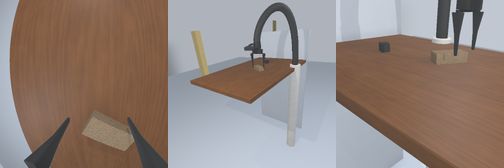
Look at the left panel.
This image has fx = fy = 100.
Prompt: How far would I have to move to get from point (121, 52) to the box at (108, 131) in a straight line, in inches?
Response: 6 inches

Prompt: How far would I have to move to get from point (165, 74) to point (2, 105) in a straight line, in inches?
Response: 88 inches

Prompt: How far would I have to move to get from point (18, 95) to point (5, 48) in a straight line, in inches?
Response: 67 inches

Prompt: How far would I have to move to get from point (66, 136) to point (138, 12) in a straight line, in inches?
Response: 12 inches

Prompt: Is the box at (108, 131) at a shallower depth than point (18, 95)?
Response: yep

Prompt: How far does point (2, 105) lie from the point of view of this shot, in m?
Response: 1.51 metres

